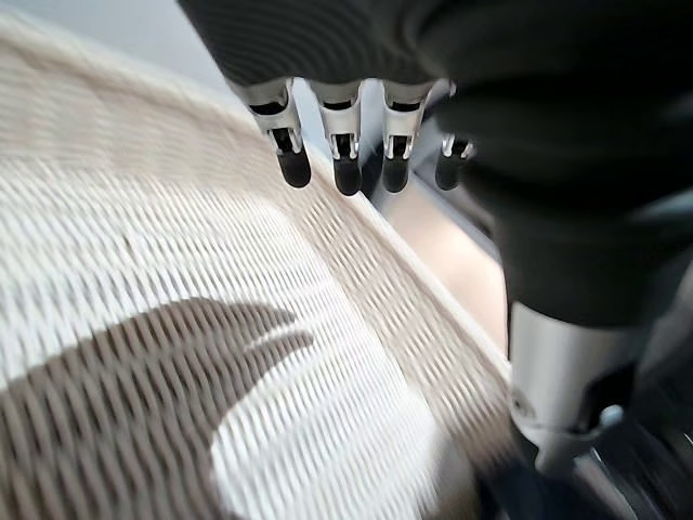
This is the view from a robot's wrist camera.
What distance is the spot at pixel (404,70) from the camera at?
That's 7.0 cm.
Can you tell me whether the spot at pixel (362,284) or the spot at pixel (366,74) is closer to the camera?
I'd say the spot at pixel (366,74).
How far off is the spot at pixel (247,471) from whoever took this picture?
The depth is 13.9 cm.
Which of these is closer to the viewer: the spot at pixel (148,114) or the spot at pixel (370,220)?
The spot at pixel (148,114) sits closer.
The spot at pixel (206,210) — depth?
I'd say 24.1 cm.
